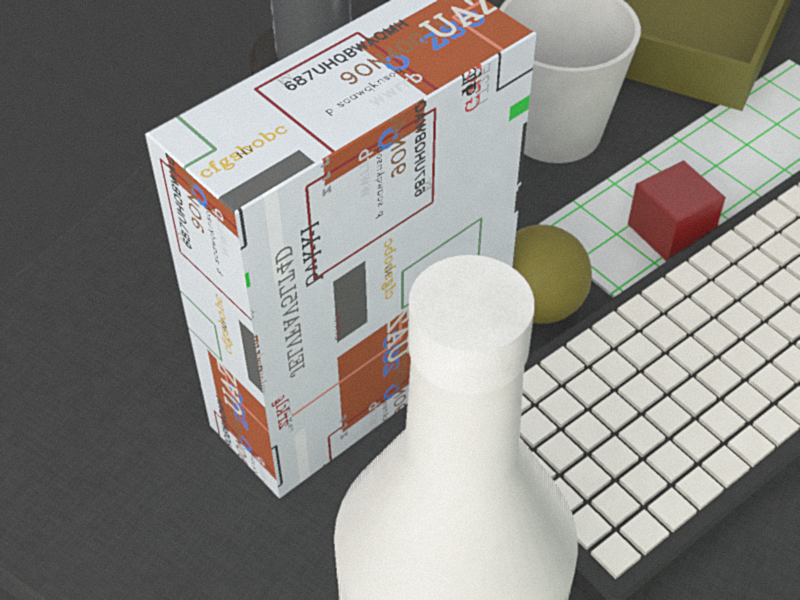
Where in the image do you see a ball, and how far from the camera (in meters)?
[552,270], 0.629 meters

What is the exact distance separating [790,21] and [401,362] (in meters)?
0.43

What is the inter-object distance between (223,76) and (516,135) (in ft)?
4.13

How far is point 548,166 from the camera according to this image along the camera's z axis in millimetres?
748

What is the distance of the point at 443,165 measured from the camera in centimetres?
51.9

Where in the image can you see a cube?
(674, 209)

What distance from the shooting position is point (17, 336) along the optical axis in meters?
0.66

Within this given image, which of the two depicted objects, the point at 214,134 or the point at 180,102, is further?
the point at 180,102

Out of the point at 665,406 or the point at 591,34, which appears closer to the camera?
the point at 665,406

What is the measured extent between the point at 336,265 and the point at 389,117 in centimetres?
7.1

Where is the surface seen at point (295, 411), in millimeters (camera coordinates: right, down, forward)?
(-48, 52, 557)

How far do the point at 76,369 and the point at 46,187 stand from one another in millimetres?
1012

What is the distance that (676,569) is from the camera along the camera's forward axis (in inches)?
22.53

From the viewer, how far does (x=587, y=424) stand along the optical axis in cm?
60.2

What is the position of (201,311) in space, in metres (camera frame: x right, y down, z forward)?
(-0.088, 0.005, 0.533)

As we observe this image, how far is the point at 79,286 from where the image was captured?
687 millimetres

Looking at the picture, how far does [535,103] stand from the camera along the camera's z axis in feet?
2.33

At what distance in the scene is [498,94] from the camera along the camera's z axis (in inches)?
20.29

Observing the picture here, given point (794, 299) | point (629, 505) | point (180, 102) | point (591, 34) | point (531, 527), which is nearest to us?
point (531, 527)
